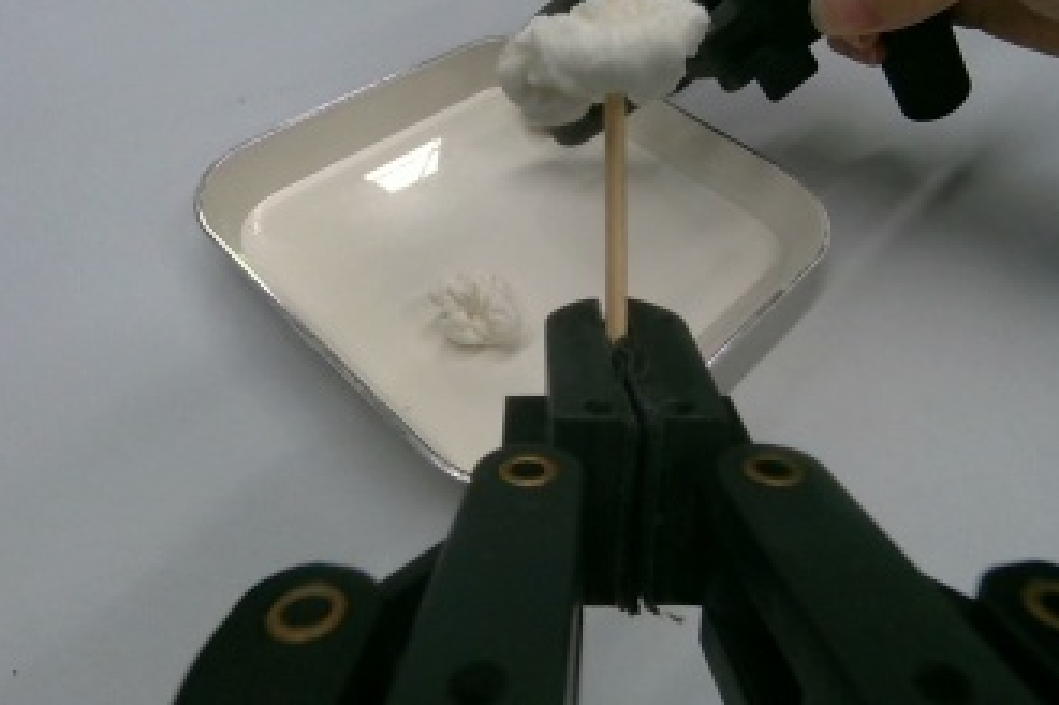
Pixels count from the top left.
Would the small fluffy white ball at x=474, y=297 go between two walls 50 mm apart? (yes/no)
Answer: Yes.
